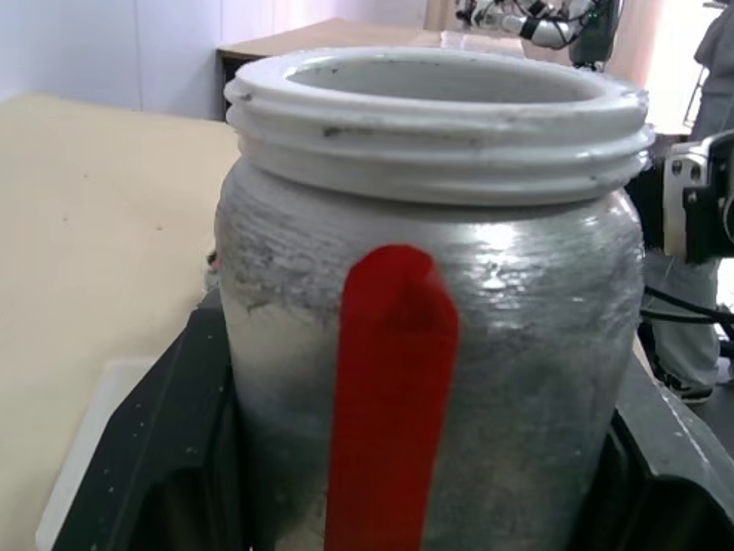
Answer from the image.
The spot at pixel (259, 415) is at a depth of 2.5 in.
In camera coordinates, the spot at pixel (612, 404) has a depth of 2.5 in.
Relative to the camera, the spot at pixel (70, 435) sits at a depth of 10.8 in.
